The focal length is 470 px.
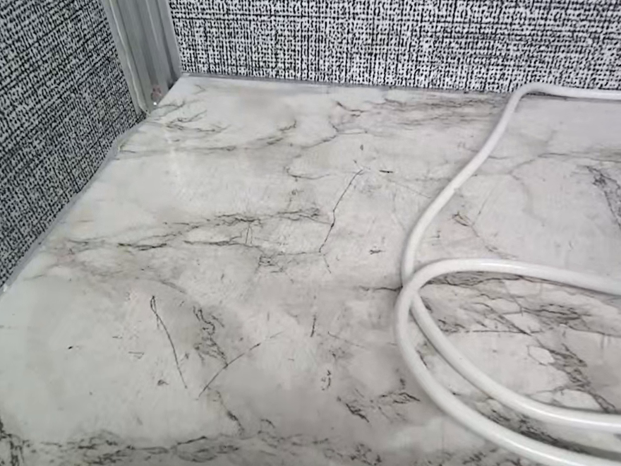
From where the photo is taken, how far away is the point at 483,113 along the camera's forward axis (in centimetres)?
36.9

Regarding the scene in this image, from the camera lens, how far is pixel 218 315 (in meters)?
0.236

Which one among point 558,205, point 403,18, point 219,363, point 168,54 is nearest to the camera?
point 219,363

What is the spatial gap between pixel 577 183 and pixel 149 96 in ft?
1.162

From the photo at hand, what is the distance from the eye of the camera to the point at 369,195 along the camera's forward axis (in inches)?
11.98

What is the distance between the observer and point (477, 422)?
7.38 inches

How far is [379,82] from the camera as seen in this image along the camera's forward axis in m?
0.441

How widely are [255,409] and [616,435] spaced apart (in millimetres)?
145

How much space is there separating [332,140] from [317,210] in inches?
3.04

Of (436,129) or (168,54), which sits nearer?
(436,129)

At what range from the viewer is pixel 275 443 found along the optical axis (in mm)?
187

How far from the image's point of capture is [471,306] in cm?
23.8

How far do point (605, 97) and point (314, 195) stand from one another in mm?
242

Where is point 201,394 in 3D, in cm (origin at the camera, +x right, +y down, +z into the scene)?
(-4.9, 6.8, 20.3)

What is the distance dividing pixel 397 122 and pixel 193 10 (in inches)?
8.50

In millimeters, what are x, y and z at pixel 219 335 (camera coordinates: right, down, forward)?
(-45, 48, 227)

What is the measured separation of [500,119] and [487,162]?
0.178ft

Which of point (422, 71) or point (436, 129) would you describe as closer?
point (436, 129)

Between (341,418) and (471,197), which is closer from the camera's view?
(341,418)

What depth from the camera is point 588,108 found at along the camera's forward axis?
370 mm

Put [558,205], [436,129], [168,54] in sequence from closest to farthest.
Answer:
[558,205] → [436,129] → [168,54]

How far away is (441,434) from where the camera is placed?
0.190 meters

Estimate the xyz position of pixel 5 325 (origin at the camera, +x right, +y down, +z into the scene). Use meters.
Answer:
(-0.158, 0.046, 0.235)
